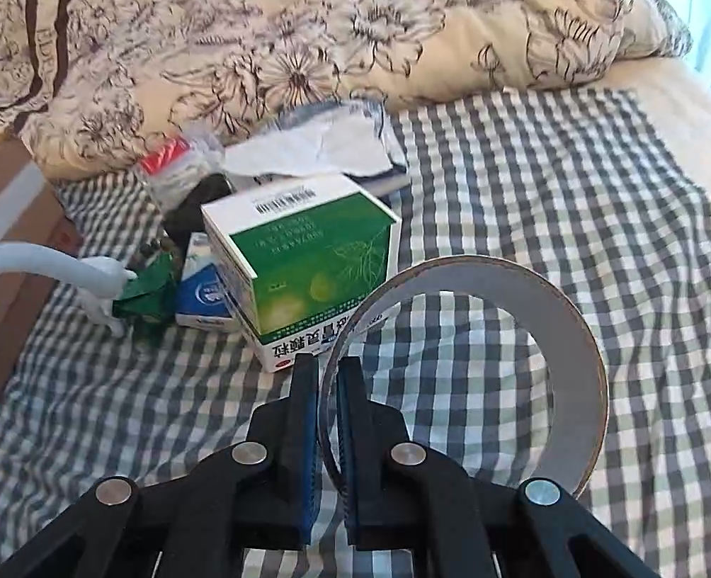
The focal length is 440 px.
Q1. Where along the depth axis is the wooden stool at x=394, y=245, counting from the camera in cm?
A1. can't see any wooden stool

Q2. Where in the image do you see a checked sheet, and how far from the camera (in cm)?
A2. x=573, y=240, 28.1 cm

